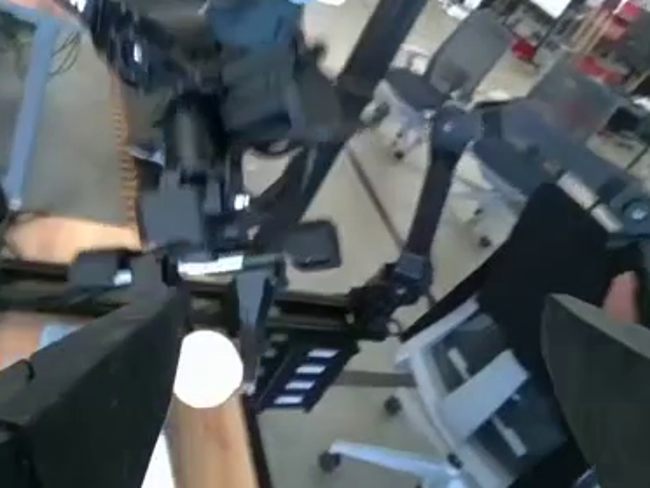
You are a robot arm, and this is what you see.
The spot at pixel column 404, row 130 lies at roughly 4.02 m from the camera.
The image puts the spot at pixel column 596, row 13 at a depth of 4.04 m.
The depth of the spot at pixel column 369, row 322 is 0.93 m.
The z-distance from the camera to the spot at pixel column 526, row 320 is 1.27 m.
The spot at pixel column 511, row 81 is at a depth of 4.10 m.
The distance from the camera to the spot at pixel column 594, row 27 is 4.05 m.
